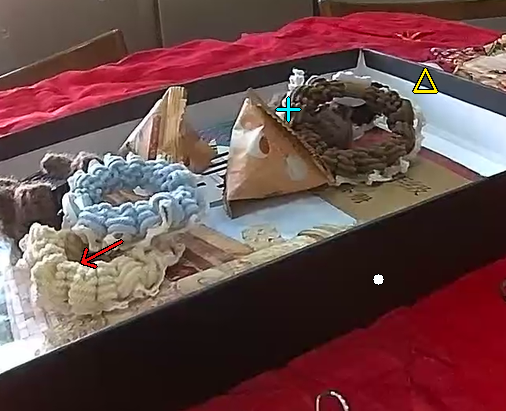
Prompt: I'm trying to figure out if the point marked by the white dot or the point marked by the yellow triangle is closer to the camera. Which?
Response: The point marked by the white dot

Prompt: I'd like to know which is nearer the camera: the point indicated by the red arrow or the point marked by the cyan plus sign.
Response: The point indicated by the red arrow

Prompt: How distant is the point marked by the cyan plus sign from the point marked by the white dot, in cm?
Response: Roughly 13.1 cm

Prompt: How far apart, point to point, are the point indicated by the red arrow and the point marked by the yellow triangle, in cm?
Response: Roughly 25.5 cm

